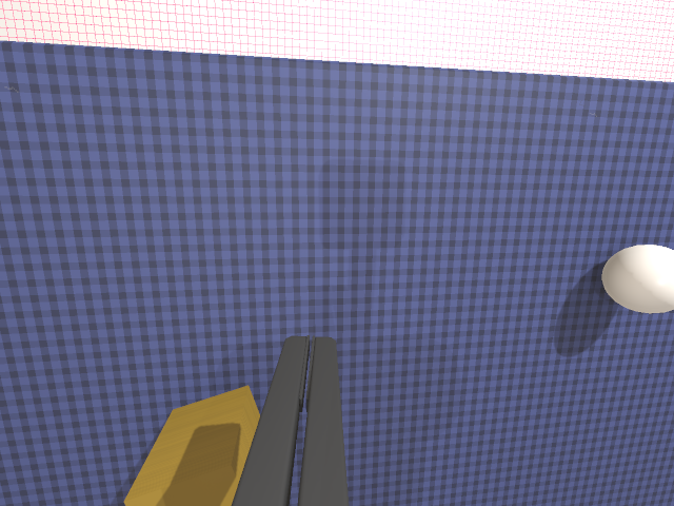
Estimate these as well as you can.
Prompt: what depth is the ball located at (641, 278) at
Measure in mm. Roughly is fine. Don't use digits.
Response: one hundred seventy-three millimetres

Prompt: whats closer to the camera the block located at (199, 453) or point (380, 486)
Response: the block located at (199, 453)

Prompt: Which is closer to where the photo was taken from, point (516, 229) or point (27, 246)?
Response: point (27, 246)

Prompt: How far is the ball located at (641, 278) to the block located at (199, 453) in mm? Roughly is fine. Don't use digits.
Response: two hundred forty-two millimetres

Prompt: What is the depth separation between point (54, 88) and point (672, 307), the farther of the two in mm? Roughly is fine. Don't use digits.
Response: twenty-eight millimetres

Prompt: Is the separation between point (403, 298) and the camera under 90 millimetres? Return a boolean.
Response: false

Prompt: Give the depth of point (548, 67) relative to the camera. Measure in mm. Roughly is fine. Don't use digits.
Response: eight hundred twenty-four millimetres

